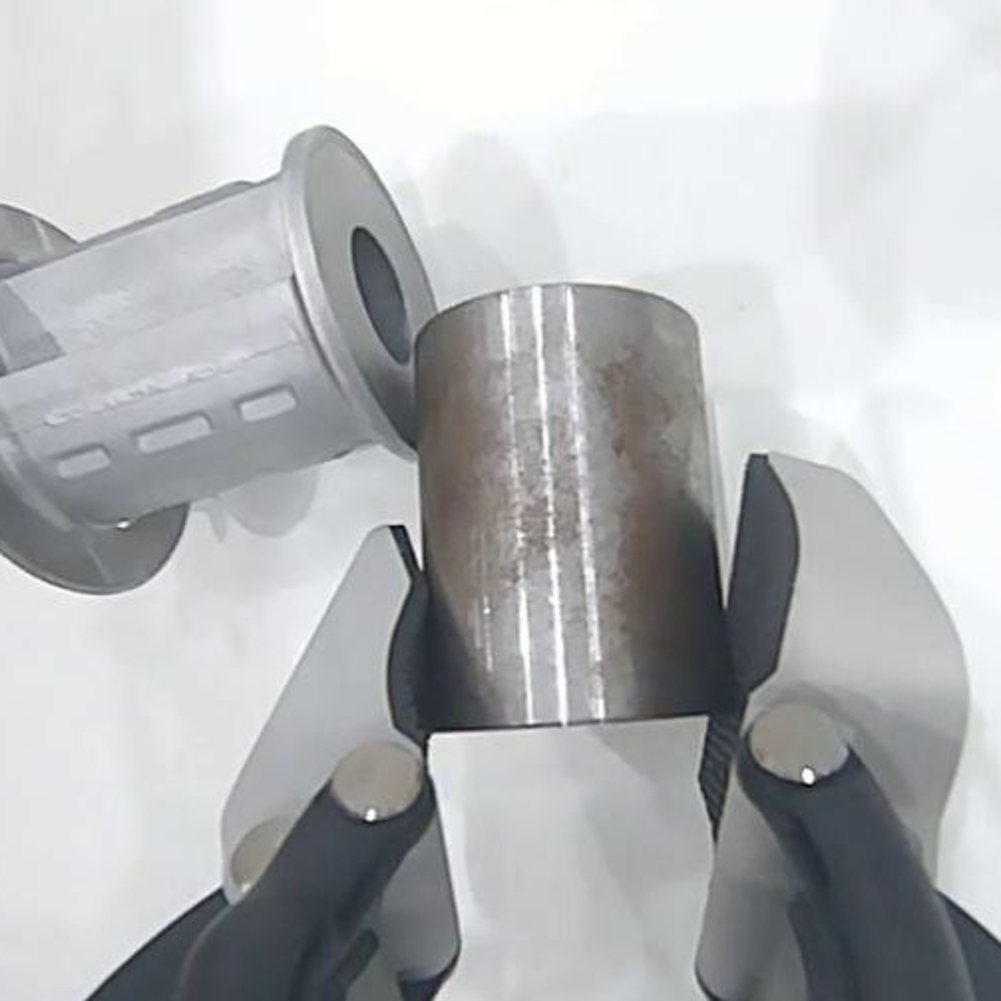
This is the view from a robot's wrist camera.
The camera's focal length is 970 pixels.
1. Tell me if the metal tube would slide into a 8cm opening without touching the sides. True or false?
True.
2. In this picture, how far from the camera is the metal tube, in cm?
10.7cm.
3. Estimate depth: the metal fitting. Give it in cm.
12.4cm.
